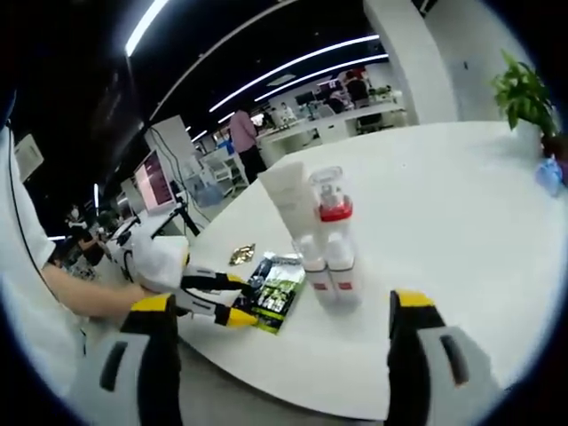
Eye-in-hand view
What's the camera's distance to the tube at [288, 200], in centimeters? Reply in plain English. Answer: The range from the camera to the tube at [288, 200] is 21.3 cm.
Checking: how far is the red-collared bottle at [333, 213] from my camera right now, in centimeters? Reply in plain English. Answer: The distance from the camera to the red-collared bottle at [333, 213] is 19.7 cm.
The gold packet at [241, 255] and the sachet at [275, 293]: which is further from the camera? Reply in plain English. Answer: Of the gold packet at [241, 255] and the sachet at [275, 293], the one farther from the camera is the gold packet.
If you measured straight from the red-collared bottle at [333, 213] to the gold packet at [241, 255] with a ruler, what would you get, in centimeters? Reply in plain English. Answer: The direct distance between the red-collared bottle at [333, 213] and the gold packet at [241, 255] works out to 29.7 cm.
